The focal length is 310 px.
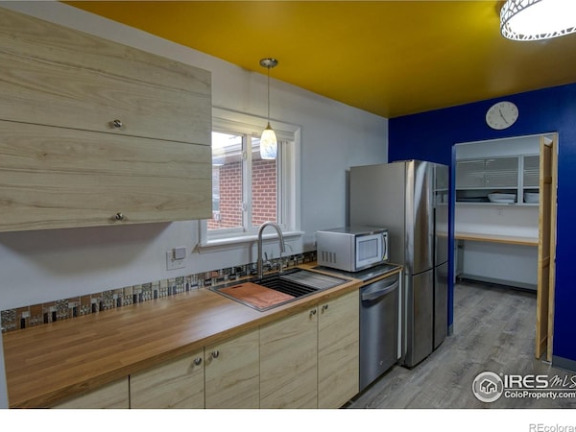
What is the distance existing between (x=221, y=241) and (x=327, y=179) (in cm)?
132

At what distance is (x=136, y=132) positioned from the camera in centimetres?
140

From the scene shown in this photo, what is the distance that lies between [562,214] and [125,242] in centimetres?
333

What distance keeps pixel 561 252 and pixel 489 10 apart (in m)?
2.17

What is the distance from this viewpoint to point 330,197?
3011mm

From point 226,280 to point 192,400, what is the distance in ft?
2.98

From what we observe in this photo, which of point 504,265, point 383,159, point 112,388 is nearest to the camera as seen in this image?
point 112,388

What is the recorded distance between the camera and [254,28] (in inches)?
65.8

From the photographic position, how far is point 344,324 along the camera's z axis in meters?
2.07

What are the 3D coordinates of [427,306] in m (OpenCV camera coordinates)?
(1.27, 0.83, 2.84)

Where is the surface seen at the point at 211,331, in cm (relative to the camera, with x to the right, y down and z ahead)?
(-34, 52, 137)

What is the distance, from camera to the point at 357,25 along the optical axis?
164 centimetres

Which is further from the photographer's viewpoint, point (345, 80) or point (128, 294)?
point (345, 80)

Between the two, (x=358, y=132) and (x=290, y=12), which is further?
(x=358, y=132)

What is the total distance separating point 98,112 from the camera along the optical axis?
1286mm

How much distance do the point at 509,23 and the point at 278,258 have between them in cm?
196

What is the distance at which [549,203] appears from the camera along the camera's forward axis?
9.03 ft

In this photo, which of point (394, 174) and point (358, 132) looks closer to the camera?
point (394, 174)

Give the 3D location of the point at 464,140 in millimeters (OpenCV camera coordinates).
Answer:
(1775, -760, 3137)

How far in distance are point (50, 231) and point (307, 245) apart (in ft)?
6.15

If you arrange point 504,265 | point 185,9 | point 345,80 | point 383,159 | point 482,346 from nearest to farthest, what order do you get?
1. point 185,9
2. point 345,80
3. point 482,346
4. point 383,159
5. point 504,265

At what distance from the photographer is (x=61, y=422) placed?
955mm

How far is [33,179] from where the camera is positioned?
1139 millimetres
